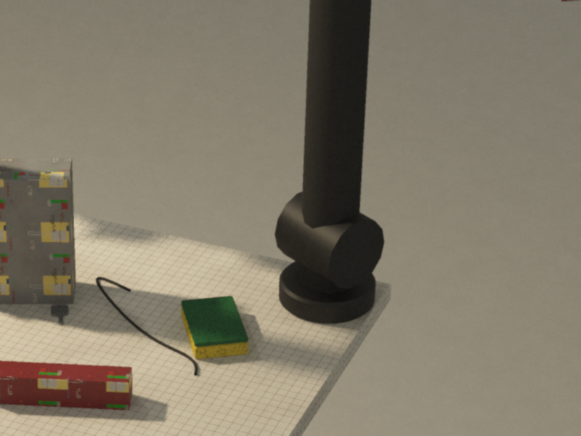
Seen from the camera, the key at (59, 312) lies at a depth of 8.8 ft.
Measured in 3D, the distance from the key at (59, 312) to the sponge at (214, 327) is 0.8 ft.
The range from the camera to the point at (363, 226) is 8.7 ft.
